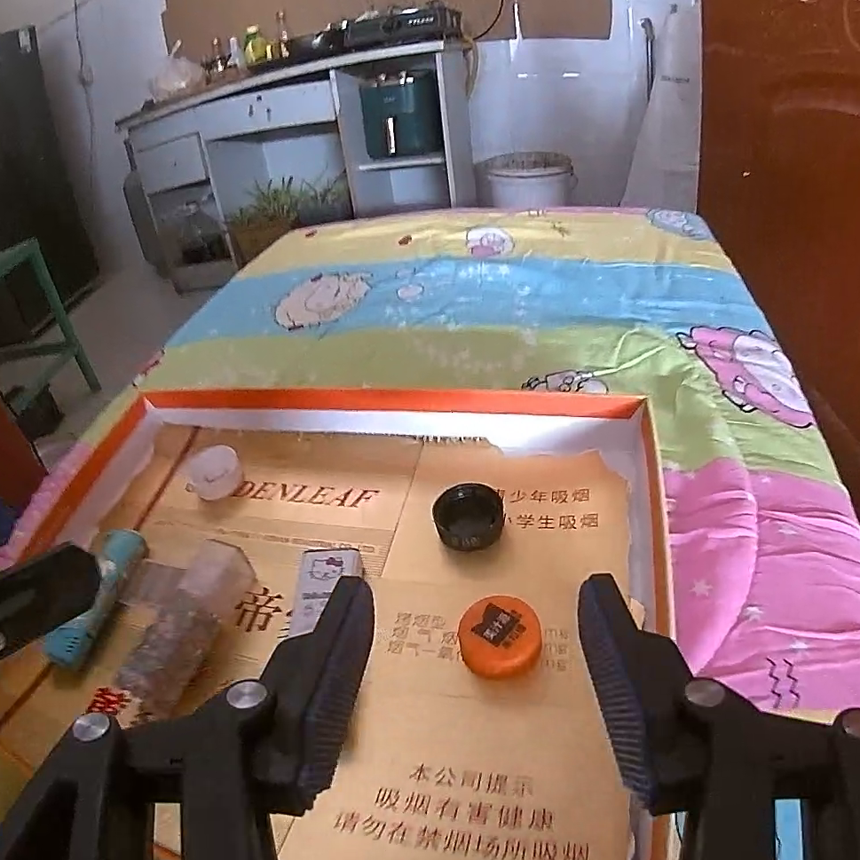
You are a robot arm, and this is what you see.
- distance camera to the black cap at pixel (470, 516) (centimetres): 23.0
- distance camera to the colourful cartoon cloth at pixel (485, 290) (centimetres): 41.3
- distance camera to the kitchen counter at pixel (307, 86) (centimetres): 130.5
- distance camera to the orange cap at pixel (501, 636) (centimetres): 18.3
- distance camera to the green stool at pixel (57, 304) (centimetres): 120.8
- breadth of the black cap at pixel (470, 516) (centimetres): 3.0
